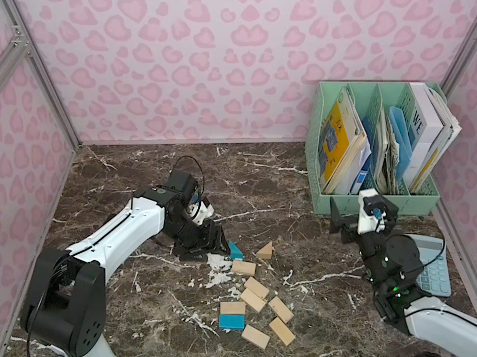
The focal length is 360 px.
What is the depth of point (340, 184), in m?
1.01
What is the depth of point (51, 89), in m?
1.07
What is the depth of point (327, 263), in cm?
95.0
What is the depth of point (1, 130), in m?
0.90
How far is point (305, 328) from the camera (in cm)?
84.4
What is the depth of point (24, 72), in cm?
99.1
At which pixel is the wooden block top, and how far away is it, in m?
(238, 267), 0.934 m
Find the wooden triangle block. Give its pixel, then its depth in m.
(265, 253), 0.955 m
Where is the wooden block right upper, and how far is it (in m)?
(278, 305), 0.869 m
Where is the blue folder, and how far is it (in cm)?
(399, 130), 91.1 cm
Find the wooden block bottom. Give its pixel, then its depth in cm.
(255, 336), 82.7 cm
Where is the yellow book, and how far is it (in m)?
(341, 132), 0.986 m
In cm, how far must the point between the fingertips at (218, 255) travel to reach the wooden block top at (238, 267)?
11.2
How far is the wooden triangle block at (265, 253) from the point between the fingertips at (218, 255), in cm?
16.2
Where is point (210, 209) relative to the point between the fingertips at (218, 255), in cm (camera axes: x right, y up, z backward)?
-2.1, 10.7, -1.0
